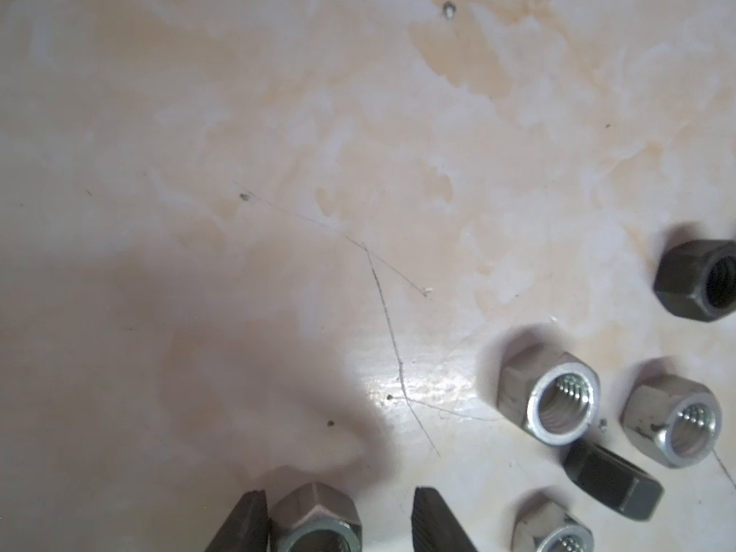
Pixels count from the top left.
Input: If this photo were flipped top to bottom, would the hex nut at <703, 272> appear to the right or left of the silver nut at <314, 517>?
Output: right
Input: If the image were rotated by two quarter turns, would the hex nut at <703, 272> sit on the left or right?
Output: left
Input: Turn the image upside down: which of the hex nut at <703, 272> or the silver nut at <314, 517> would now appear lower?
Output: the hex nut
